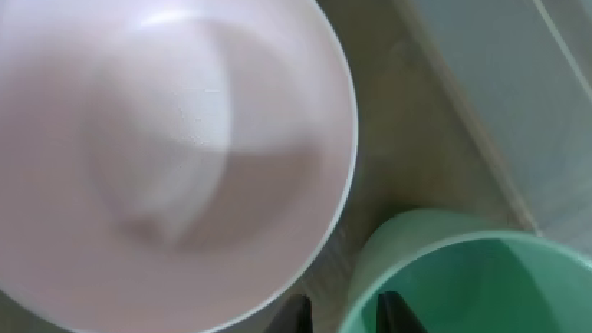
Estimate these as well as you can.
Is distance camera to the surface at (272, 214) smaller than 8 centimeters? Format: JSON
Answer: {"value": false}
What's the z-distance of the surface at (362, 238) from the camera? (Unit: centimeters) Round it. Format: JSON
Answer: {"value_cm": 20}
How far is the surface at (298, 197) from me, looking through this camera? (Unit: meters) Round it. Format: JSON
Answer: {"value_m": 0.16}
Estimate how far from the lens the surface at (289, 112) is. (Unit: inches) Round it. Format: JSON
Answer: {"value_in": 7}
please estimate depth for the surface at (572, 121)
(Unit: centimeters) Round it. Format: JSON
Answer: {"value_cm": 19}
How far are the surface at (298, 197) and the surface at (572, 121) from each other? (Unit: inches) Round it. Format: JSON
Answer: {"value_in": 5}
